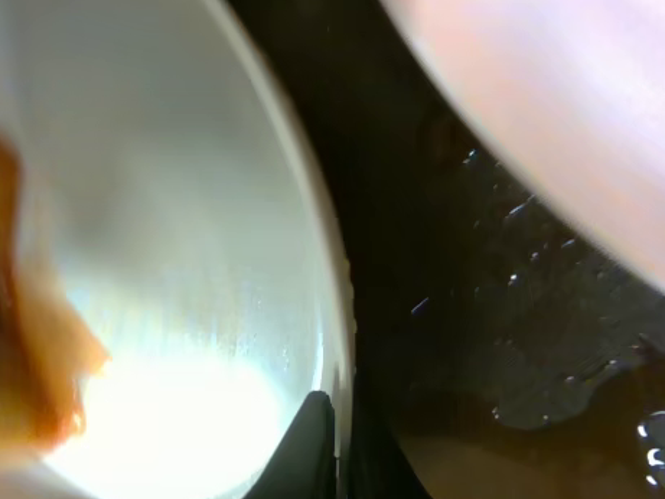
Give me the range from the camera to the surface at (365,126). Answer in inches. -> The camera is 3.4 in from the surface at (365,126).
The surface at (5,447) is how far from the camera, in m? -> Depth: 0.133 m.
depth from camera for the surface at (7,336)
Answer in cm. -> Approximately 13.3 cm.
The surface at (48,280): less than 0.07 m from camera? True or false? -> False
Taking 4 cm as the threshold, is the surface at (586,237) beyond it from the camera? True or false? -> True
